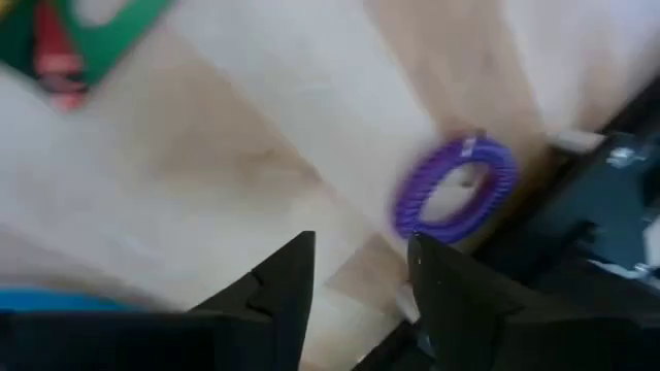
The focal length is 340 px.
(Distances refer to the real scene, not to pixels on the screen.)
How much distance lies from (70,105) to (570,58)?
0.176m

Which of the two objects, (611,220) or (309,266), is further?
(611,220)

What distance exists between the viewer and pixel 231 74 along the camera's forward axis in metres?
0.092

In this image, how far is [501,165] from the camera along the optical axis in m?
0.137

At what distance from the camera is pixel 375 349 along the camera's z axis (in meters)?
0.164

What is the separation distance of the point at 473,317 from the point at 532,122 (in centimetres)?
11.2

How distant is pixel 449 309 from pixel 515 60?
101 millimetres

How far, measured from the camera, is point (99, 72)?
8.1cm

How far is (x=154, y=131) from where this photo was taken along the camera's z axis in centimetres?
9.0

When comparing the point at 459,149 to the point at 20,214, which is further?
the point at 459,149

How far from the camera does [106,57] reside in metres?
0.080

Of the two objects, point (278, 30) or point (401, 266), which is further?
point (401, 266)

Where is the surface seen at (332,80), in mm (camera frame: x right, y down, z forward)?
(1, -33, 103)

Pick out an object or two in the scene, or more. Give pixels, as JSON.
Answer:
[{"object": "purple coiled band", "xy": [455, 186]}]

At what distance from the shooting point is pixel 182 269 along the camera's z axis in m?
0.110

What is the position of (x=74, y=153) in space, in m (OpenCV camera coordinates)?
(-0.066, -0.009, 0.085)

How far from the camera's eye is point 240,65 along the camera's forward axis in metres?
0.092

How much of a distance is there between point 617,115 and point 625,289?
0.289 ft
